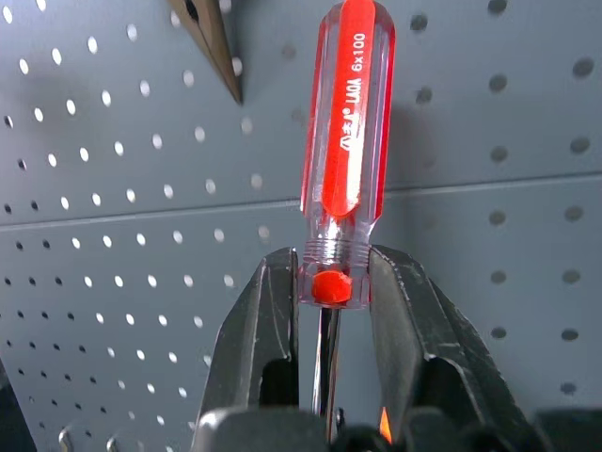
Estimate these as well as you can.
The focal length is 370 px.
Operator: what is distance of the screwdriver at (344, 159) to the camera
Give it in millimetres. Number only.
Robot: 102
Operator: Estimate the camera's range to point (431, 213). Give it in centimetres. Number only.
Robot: 15.3
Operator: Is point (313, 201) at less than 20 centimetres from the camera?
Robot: Yes
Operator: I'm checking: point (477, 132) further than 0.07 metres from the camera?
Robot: Yes
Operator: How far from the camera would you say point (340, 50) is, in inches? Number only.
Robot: 4.1
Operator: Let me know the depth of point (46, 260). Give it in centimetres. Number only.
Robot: 23.5
